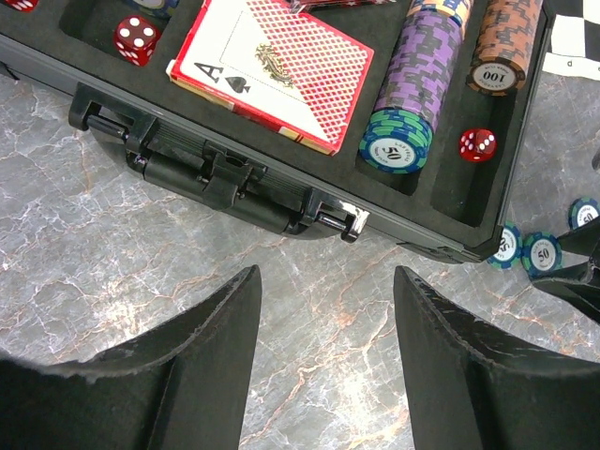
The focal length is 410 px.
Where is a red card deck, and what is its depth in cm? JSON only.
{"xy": [266, 61], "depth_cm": 20.5}
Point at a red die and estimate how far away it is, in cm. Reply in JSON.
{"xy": [137, 35], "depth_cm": 19.8}
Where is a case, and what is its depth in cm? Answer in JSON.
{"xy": [307, 194], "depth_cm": 22.3}
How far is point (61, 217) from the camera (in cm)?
23.6
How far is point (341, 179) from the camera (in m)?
0.22
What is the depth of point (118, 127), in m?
0.19
